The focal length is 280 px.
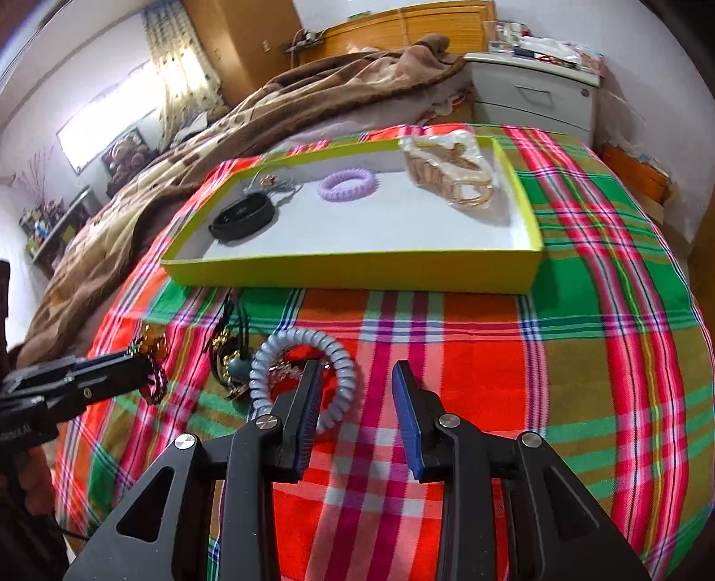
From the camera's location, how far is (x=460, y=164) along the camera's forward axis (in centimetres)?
18.8

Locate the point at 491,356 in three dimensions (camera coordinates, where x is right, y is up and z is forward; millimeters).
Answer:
(64, -31, 118)

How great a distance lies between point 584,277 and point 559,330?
0.045 meters

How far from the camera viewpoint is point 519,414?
0.320 feet

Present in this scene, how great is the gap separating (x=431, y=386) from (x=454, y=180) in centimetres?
12.8

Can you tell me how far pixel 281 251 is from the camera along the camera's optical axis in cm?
20.3

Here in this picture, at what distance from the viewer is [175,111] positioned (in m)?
1.621

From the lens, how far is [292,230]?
8.55 inches

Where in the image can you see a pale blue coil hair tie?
(286, 344)

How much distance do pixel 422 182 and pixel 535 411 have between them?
0.181 metres

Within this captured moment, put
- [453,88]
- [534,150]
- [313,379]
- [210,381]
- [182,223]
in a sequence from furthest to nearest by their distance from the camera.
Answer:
1. [453,88]
2. [182,223]
3. [534,150]
4. [210,381]
5. [313,379]

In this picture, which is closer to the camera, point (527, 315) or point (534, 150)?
point (527, 315)

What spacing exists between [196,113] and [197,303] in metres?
2.622

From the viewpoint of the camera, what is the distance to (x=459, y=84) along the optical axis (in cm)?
66.1

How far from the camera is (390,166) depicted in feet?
0.792

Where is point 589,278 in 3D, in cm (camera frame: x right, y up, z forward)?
(14.2, 0.9, 12.4)

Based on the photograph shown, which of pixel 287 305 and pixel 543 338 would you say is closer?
pixel 543 338

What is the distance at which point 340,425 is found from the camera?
0.117 meters
